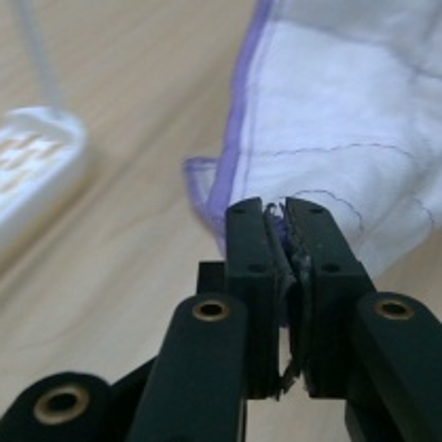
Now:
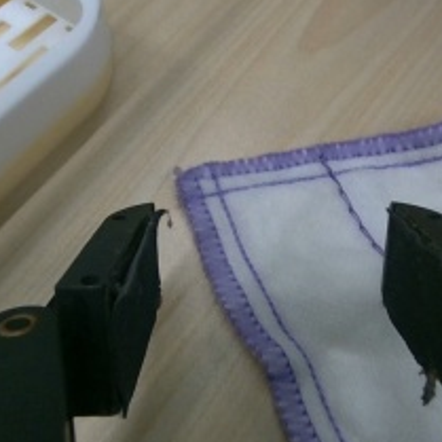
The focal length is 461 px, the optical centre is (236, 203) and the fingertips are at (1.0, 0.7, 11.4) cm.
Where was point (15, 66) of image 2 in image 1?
[42, 168]
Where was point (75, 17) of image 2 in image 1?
[72, 143]
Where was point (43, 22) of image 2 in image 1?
[55, 147]
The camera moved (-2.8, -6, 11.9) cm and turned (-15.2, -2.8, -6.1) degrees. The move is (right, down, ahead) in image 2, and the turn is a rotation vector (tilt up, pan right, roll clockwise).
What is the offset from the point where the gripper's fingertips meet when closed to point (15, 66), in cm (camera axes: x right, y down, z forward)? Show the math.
In image 1: (42, 168)
Lens distortion: small
Corrected for the turn = (42, 168) rotated by (15.2, 2.8, 6.1) degrees = (68, 21)
Disparity in x = 68 - 15 = 53 px
Pixels from centre = 68 - 236 = -168 px
Depth = (focal length * move right - pixels from centre * move ahead) / disparity = (461 * (-2.8) - (-168) * 11.9) / 53 = (-1290.8 - (-1999.2)) / 53 = 708.4 / 53 = 13.4 cm
Right of the camera = (x - centre x) * depth / focal length = (15 - 236) * 13.4 / 461 = -6.4 cm
Down from the camera = (y - centre y) * depth / focal length = (66 - 203) * 13.4 / 461 = -4.0 cm
From the fingertips = (right, down, depth) - fingertips = (-6.4, -4.0, 13.4) - (1.0, 0.7, 11.4) = (-7.4, -4.7, 2.0) cm
Between the fingers? no
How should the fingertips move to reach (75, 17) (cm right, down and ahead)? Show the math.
In image 1: (72, 143)
Lens distortion: small
Corrected for the turn = (72, 143) rotated by (15.2, 2.8, 6.1) degrees = (100, -4)
Disparity in x = 100 - 75 = 25 px
Pixels from centre = 100 - 236 = -136 px
Depth = (focal length * move right - pixels from centre * move ahead) / disparity = (461 * (-2.8) - (-136) * 11.9) / 25 = (-1290.8 - (-1618.4)) / 25 = 327.6 / 25 = 13.1 cm
Right of the camera = (x - centre x) * depth / focal length = (75 - 236) * 13.1 / 461 = -4.6 cm
Down from the camera = (y - centre y) * depth / focal length = (17 - 203) * 13.1 / 461 = -5.3 cm
From the fingertips = (right, down, depth) - fingertips = (-4.6, -5.3, 13.1) - (1.0, 0.7, 11.4) = (-5.6, -6.0, 1.7) cm
Between the fingers? no
